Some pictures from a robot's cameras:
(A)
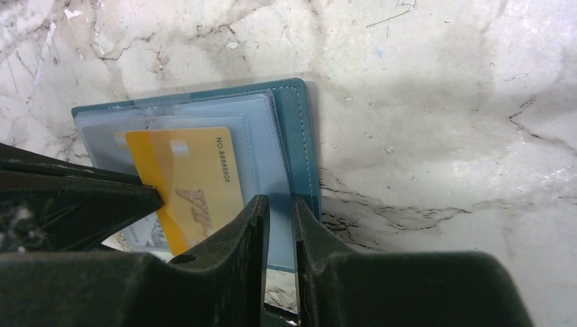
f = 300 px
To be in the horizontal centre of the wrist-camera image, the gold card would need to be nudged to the right.
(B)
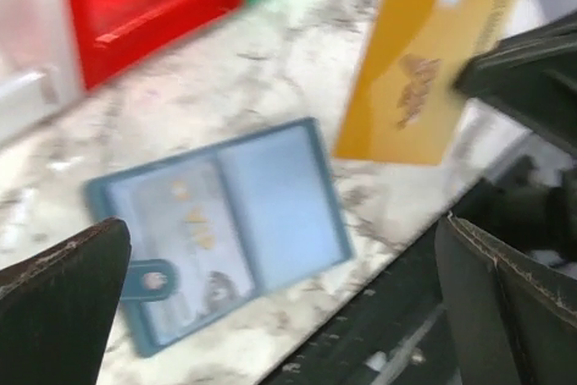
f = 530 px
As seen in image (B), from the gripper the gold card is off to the right.
